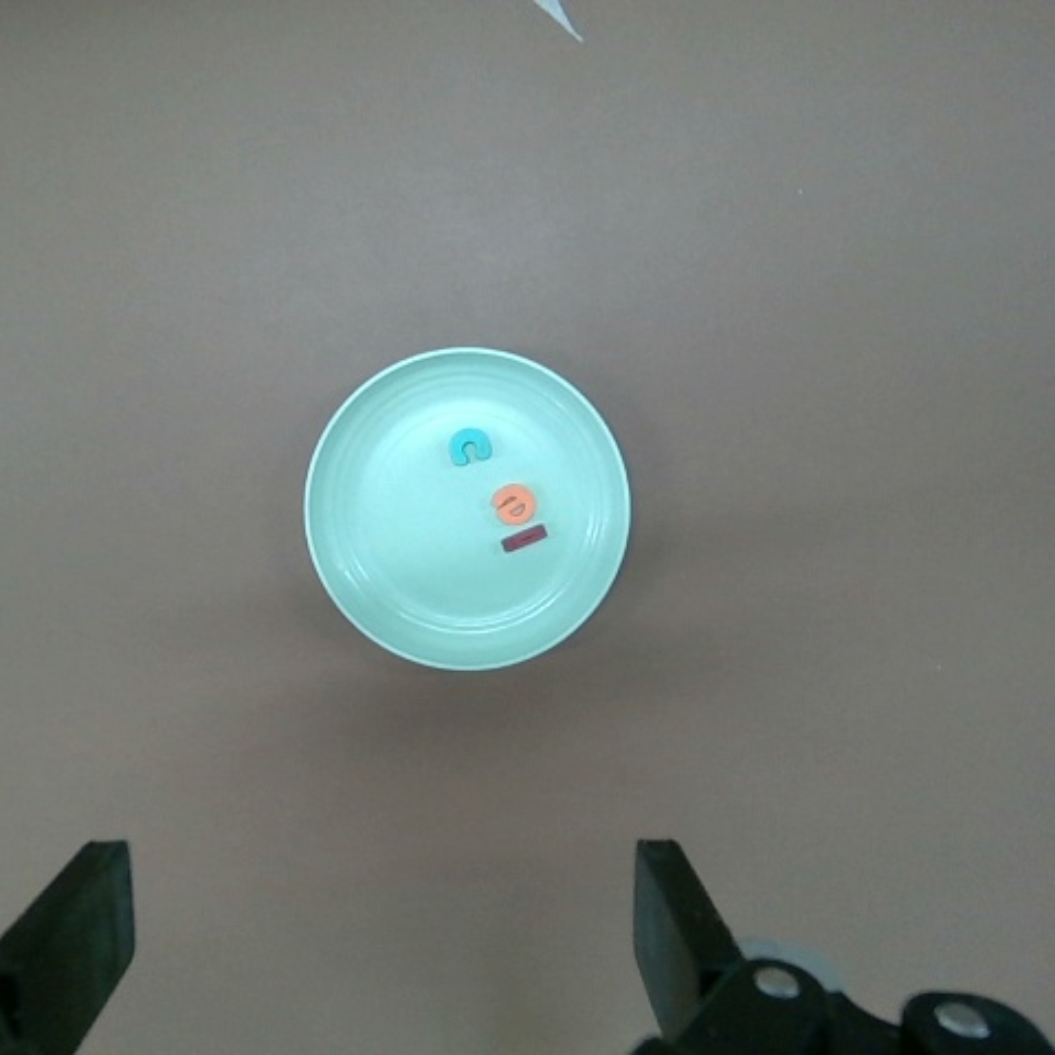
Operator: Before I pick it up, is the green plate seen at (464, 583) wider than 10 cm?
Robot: Yes.
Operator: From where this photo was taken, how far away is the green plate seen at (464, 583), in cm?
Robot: Depth: 54.2 cm.
